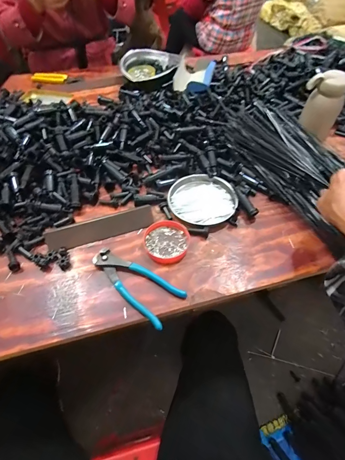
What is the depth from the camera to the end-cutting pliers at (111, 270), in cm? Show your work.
Edges: (92, 259), (187, 296)
Real size across the line of sight ~ 16.3 cm
Apparent size = sqrt((187 - 92)**2 + (296 - 259)**2) = 102 px
Focal length ~ 270 px
Depth = focal length * real size / apparent size = 270 * 16.3 / 102 = 43.1 cm
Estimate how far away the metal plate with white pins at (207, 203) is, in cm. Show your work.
Edges: (167, 200), (238, 200)
Real size across the line of sight ~ 14.3 cm
Apparent size = 238 - 167 = 71 px
Depth = focal length * real size / apparent size = 270 * 14.3 / 71 = 54.4 cm
